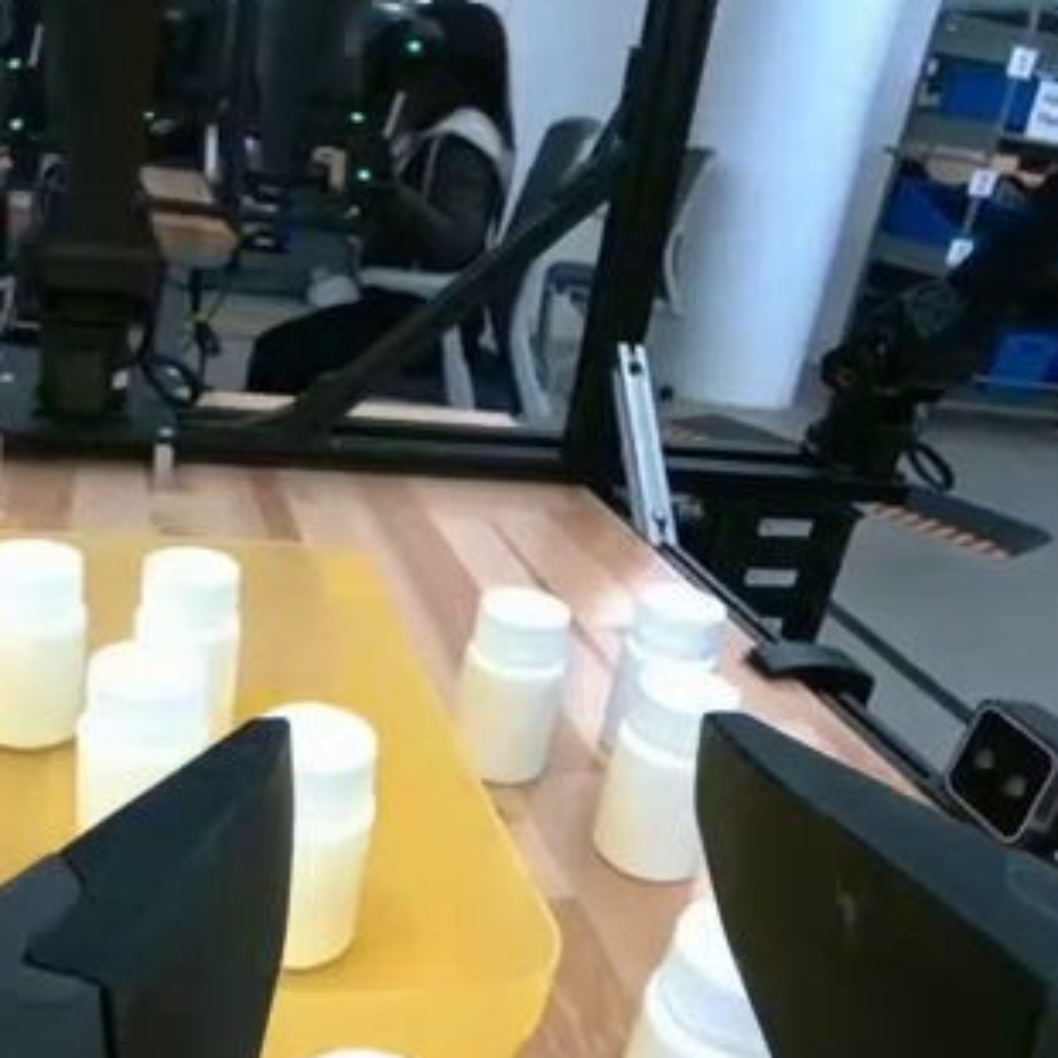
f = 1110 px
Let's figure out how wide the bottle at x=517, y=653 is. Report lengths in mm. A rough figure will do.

The real-world width of the bottle at x=517, y=653 is close to 39 mm.

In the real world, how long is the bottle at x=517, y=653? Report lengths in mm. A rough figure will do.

In real life, the bottle at x=517, y=653 is about 78 mm long.

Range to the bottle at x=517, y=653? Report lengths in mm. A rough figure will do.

The bottle at x=517, y=653 sits 418 mm from the camera.

